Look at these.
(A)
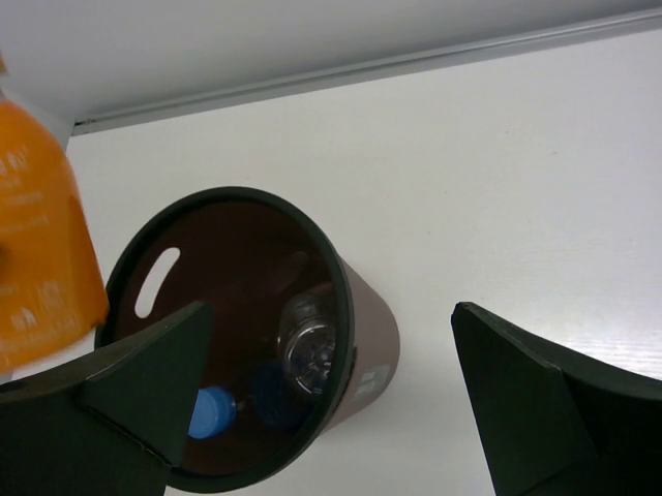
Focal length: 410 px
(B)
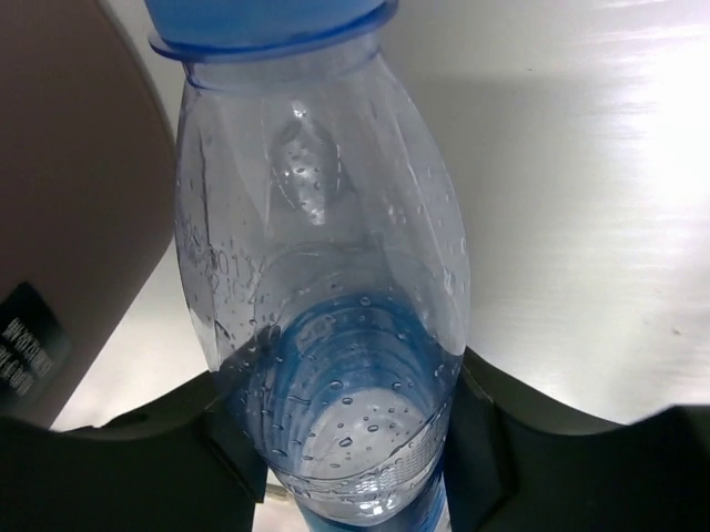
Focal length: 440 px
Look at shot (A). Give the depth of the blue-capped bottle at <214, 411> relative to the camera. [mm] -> 271
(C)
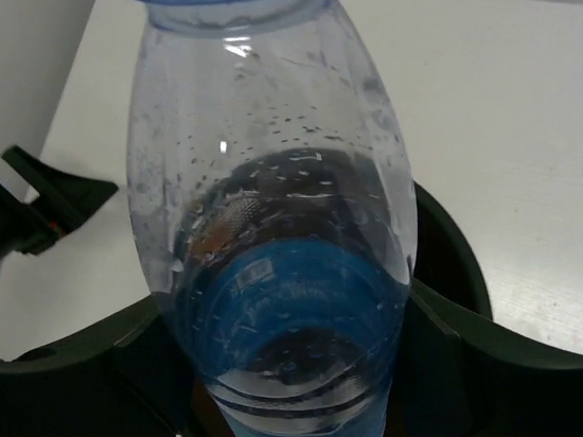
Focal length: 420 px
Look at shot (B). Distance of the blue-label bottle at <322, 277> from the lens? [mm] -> 90
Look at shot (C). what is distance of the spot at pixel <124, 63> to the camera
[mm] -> 628
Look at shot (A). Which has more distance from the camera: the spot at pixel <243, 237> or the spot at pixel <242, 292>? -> spot at pixel <242, 292>
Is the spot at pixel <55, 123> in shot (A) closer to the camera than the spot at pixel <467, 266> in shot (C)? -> no
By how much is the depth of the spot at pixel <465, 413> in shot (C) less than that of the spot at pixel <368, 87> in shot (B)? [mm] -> 20
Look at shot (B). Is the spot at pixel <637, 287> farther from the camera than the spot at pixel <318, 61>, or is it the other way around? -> spot at pixel <637, 287>
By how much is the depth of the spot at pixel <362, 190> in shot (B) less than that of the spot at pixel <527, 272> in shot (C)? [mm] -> 307
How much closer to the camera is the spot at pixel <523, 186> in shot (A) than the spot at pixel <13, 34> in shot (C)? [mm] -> 219
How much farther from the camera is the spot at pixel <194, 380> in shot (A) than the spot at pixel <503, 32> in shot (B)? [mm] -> 47
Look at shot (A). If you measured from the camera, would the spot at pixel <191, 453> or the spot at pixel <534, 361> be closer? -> spot at pixel <534, 361>
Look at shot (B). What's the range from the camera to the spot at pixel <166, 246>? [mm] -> 150
